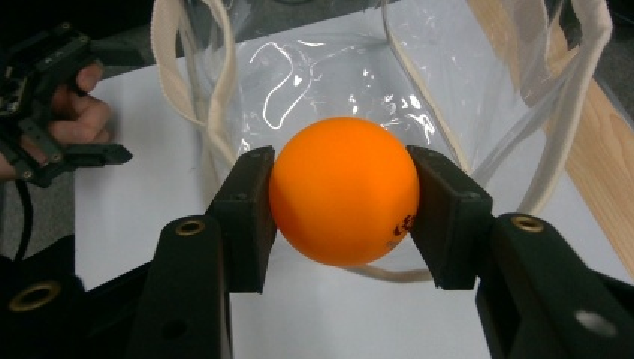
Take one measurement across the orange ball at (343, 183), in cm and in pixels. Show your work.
True size ≈ 4.3 cm
Edges: (343, 117), (343, 265)
Apparent size = 265 - 117 = 148 px
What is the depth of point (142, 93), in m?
0.384
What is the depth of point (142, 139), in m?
0.363
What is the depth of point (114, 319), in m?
0.064
